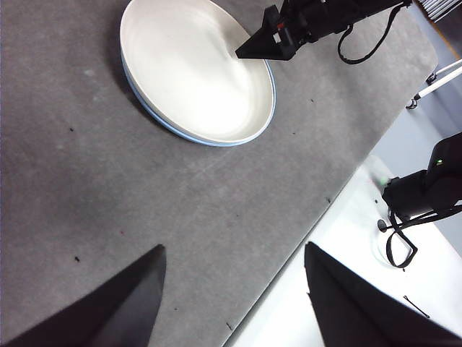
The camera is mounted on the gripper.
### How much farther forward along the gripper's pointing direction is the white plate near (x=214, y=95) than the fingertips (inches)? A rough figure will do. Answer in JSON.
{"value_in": 13}

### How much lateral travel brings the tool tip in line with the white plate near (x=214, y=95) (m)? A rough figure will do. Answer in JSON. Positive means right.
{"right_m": -0.03}

